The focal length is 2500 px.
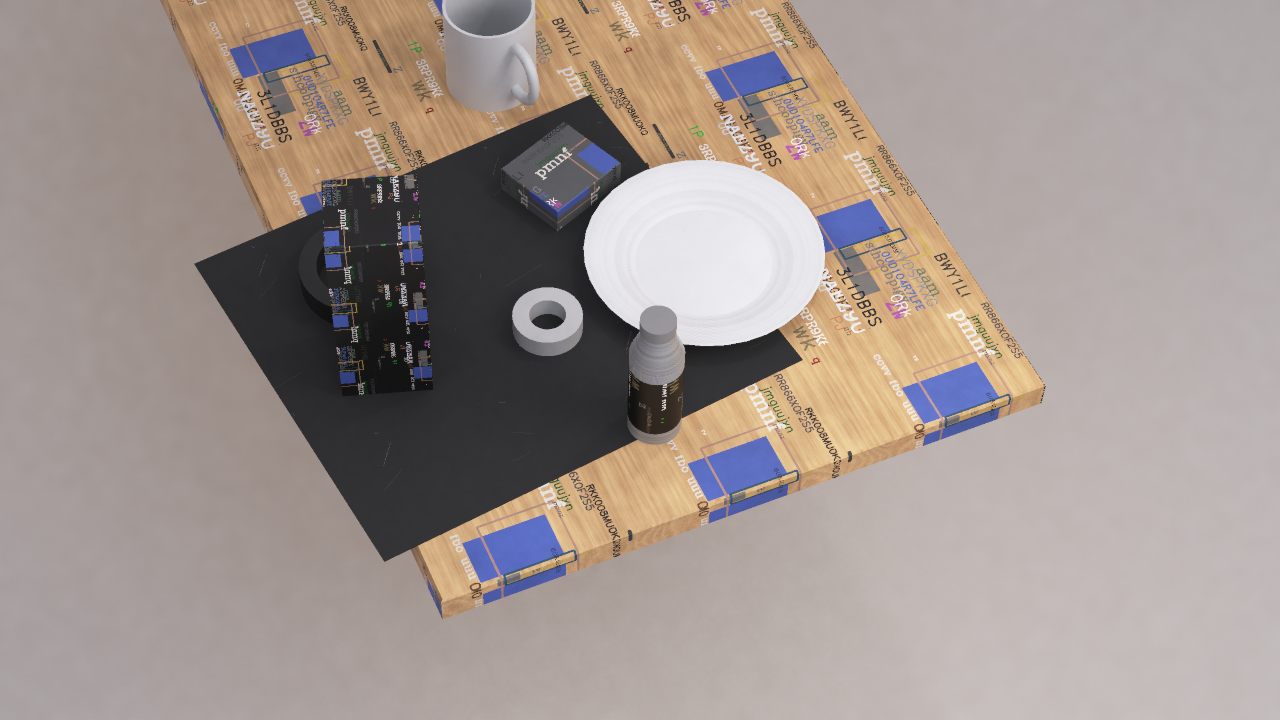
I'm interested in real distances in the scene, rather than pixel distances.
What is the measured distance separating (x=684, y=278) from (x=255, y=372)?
87.2cm

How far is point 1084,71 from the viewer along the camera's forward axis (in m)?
3.241

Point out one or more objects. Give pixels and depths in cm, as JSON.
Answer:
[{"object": "mug", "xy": [491, 53], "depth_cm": 226.5}, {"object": "box", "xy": [377, 284], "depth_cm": 201.0}]

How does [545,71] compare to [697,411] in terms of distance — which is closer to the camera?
[697,411]

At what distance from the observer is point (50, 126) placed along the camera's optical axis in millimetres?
3149

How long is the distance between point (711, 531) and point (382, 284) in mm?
876

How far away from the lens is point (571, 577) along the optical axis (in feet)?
9.054

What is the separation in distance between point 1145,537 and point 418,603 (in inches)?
32.08

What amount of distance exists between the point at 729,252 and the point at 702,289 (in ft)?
0.161

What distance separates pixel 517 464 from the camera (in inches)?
82.12

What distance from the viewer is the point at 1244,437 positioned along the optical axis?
2892 millimetres

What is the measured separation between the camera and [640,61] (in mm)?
2370

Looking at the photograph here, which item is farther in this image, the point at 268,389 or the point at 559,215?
the point at 268,389

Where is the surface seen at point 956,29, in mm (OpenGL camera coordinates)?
(415, 434, -3283)

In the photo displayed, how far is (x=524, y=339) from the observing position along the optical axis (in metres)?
2.148

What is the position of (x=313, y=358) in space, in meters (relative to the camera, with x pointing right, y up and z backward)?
(-0.280, 0.001, -2.149)

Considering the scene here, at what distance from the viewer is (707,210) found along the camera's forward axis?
2253 millimetres

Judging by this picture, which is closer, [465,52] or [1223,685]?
[465,52]
